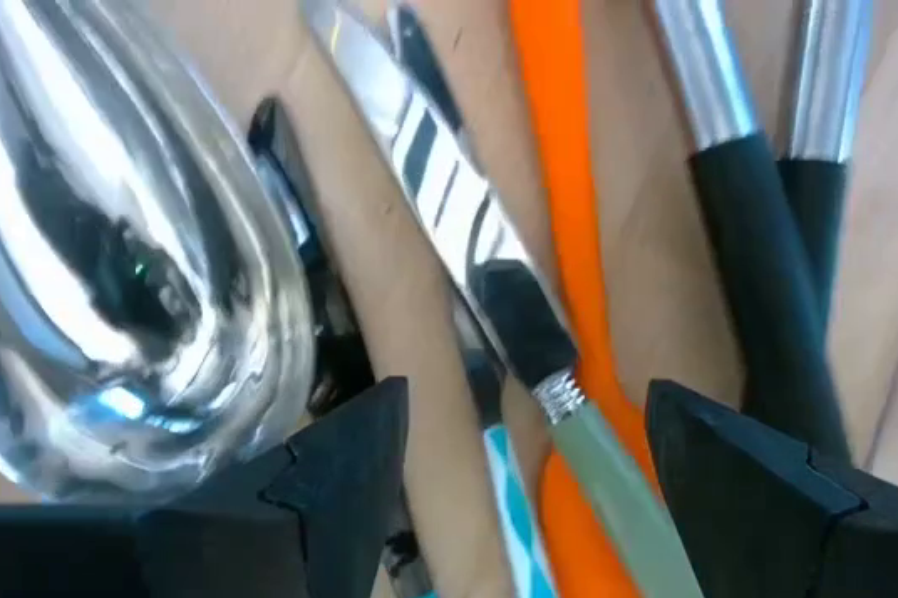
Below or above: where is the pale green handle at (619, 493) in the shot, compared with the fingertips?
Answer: In the shot, the pale green handle at (619, 493) is below the fingertips.
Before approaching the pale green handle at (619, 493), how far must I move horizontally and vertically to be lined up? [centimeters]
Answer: That's 2.6 cm right and 3.5 cm down.
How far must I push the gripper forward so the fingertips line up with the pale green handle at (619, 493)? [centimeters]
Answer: It's 1.6 cm.
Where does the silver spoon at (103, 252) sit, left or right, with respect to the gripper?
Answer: That's left.
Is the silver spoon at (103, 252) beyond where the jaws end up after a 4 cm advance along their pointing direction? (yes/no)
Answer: No
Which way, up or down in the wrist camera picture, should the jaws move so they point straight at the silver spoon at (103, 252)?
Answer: Needs to go up.
